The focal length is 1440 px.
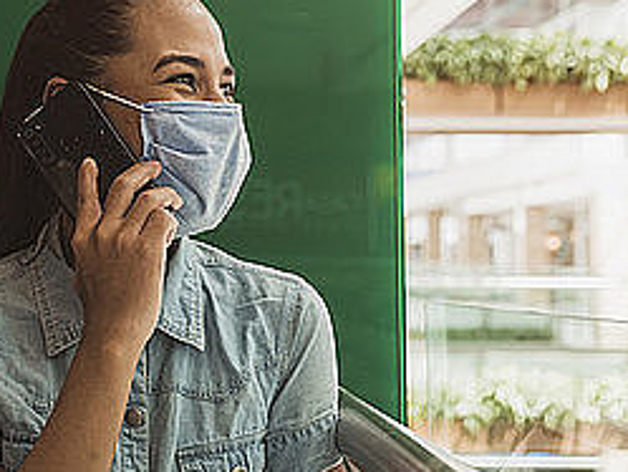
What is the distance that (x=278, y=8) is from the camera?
220 centimetres

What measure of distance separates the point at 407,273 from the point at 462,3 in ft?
21.9

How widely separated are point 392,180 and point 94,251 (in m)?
0.85

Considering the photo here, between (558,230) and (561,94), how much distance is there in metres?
2.08

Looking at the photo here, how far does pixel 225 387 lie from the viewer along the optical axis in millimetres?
1540

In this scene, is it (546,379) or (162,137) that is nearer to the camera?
(162,137)

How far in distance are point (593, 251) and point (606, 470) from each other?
8182 mm

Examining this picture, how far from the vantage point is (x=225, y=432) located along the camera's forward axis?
1.52 metres

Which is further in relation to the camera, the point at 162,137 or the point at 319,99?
the point at 319,99

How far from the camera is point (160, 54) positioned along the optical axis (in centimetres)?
157

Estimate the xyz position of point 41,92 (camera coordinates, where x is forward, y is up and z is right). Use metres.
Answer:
(1.61, 0.16, -0.31)

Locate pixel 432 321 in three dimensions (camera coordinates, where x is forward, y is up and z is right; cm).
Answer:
(245, -14, 20)

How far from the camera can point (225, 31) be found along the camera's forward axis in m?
2.18

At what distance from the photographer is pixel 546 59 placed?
9229 mm

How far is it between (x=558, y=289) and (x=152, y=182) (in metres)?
6.53

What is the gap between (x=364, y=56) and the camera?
221cm

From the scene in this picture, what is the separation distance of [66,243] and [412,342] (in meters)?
0.83

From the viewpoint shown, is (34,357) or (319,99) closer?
(34,357)

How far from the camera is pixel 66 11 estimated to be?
1.61m

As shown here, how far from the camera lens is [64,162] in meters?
1.54

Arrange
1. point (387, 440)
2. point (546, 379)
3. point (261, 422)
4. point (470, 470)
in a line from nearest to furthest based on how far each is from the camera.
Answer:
point (470, 470) → point (387, 440) → point (261, 422) → point (546, 379)

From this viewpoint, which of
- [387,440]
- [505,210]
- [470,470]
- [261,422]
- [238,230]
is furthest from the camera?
[505,210]

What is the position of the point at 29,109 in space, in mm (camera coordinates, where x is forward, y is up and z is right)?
(1623, 144, -326)
